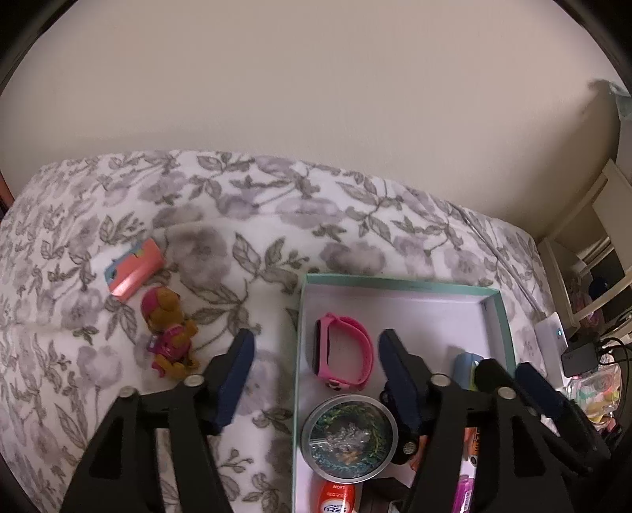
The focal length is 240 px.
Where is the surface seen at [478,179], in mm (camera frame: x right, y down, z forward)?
(278, -156, 322)

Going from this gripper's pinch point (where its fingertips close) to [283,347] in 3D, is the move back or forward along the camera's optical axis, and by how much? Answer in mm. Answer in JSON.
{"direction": "forward", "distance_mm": 68}

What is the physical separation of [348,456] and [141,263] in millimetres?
246

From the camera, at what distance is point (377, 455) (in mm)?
132

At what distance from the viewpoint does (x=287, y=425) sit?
0.17 m

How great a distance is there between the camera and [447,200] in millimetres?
364

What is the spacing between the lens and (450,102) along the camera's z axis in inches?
9.19

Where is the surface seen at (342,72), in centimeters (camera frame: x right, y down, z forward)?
(3.4, -25.3, 23.0)

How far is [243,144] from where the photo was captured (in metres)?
0.33

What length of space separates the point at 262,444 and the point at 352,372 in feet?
0.32

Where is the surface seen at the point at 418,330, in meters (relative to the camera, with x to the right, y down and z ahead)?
(0.102, 0.058, 0.220)

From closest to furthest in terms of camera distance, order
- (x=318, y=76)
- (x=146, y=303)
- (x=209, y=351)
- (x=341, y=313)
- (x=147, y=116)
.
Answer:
(x=146, y=303)
(x=209, y=351)
(x=341, y=313)
(x=318, y=76)
(x=147, y=116)

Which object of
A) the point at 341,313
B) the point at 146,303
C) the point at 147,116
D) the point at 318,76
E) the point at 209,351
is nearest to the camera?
the point at 146,303

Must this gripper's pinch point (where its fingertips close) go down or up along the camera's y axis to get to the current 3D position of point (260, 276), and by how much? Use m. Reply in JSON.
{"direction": "up", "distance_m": 0.030}

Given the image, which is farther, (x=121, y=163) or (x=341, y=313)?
(x=121, y=163)

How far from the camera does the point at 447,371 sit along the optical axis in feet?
0.66

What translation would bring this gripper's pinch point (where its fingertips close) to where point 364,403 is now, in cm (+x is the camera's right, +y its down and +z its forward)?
(3.6, 6.0, 2.4)

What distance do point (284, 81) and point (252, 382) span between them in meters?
0.35

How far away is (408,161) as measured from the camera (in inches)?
12.85

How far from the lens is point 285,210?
27.6cm

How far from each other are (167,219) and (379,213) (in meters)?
0.27

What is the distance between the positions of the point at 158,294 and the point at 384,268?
0.22 meters

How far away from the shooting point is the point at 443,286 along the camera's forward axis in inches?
8.78

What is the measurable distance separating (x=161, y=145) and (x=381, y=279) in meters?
0.42

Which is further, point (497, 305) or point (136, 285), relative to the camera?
point (497, 305)

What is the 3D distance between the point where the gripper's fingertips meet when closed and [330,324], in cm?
7.2

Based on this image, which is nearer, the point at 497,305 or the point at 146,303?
the point at 146,303
